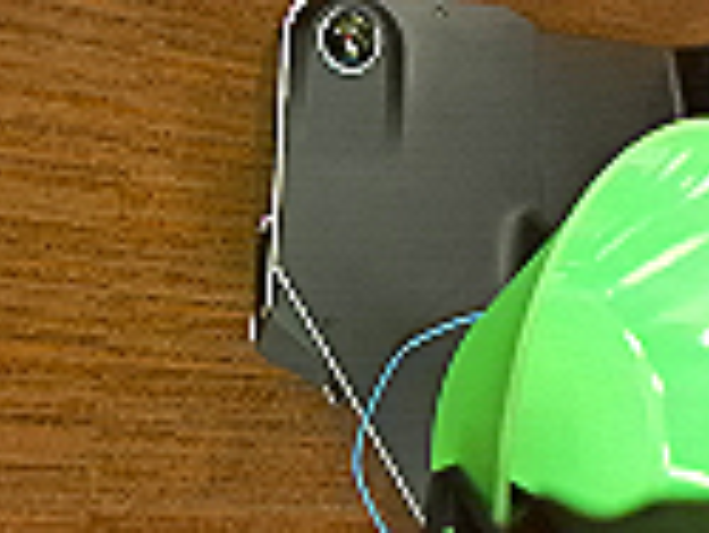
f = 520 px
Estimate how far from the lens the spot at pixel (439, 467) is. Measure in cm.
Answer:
14.5 centimeters
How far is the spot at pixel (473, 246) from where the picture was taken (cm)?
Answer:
43.1 centimeters
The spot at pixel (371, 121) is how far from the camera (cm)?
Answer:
43.9 centimeters
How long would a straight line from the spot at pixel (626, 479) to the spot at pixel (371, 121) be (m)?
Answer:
0.338 meters
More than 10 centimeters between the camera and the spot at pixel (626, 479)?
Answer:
Yes
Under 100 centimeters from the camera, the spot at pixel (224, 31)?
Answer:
Yes
